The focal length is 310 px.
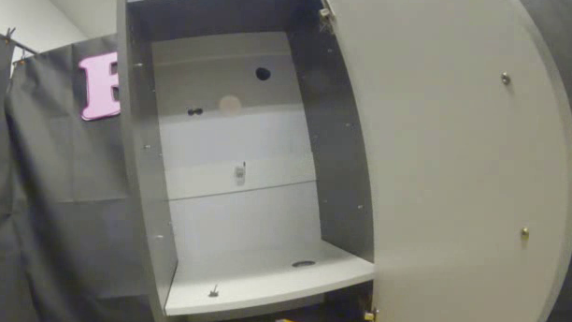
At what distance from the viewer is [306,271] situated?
0.535 meters

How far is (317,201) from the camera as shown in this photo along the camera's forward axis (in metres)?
0.772

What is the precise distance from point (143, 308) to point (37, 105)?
103.7cm

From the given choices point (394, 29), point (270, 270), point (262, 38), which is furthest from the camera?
point (262, 38)

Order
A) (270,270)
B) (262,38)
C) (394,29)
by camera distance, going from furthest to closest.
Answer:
(262,38) → (270,270) → (394,29)

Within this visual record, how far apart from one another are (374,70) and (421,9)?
0.152 m

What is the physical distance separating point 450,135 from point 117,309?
115.3cm

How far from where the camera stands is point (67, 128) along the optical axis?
0.924 m

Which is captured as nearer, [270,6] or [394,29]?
[394,29]

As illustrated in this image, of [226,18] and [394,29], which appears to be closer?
[394,29]

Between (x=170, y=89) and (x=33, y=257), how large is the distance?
910mm

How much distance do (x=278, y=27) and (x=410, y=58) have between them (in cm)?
50.5

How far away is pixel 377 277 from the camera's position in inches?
19.08

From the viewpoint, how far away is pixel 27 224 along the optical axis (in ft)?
2.594

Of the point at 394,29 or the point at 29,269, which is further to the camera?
the point at 29,269

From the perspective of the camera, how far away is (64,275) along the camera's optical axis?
0.803 meters

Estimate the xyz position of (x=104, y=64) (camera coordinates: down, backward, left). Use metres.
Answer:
(-0.484, -1.029, 0.733)

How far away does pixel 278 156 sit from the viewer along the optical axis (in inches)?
29.70

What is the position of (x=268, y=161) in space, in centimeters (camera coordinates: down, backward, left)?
(0.1, -74.5, 4.2)

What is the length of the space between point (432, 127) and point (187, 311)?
1.517 feet

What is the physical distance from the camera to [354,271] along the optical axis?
50.4cm

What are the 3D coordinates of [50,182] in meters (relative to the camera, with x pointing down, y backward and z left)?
(0.085, -0.859, 0.864)

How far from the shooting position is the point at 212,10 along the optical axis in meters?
0.576
